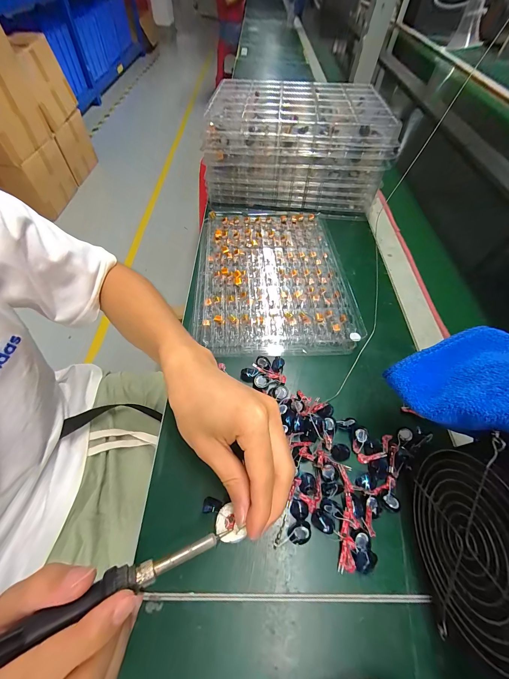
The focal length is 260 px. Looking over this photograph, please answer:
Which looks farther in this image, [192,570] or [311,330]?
[311,330]

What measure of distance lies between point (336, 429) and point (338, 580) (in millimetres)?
116

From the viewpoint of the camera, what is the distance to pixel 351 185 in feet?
1.433

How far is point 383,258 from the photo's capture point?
423mm

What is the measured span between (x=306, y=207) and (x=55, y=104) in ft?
7.035

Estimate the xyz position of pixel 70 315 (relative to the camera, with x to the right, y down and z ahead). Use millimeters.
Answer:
(-220, -28, 309)

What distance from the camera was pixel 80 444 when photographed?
38.3 centimetres

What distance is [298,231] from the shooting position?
0.426m

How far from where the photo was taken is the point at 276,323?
0.323 metres

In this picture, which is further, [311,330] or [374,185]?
[374,185]

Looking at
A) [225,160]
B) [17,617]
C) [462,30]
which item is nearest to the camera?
[17,617]

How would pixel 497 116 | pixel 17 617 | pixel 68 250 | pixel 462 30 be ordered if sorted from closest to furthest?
pixel 17 617
pixel 68 250
pixel 497 116
pixel 462 30

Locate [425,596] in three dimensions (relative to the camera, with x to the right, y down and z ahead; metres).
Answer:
(0.133, 0.200, 0.201)

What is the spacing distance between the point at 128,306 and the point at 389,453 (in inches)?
12.26

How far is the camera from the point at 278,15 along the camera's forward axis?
1491 millimetres

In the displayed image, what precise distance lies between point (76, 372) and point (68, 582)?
1.269ft

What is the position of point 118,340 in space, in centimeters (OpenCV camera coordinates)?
(-59.9, 0.6, 113.9)

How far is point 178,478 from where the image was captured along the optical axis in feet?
0.821

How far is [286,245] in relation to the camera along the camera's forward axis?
0.398 meters

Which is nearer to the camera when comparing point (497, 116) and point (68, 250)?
point (68, 250)

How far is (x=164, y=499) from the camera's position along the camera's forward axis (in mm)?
239

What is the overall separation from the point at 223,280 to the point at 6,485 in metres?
0.346

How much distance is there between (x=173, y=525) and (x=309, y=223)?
446mm
